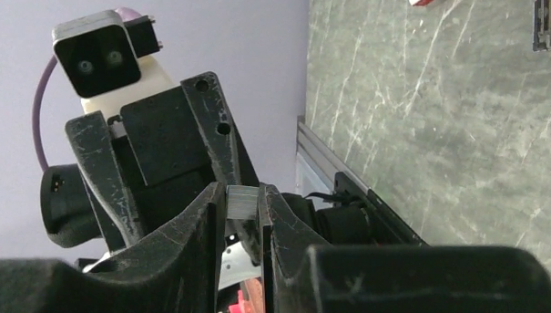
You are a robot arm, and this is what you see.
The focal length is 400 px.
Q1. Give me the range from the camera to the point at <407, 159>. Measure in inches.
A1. 17 inches

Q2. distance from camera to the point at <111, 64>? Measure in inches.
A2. 9 inches

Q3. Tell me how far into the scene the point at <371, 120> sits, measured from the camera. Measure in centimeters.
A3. 50 centimeters

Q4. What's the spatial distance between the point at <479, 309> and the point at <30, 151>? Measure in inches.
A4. 30 inches

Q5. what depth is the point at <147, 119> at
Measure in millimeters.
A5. 226 millimeters

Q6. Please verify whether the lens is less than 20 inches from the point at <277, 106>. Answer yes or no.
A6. no

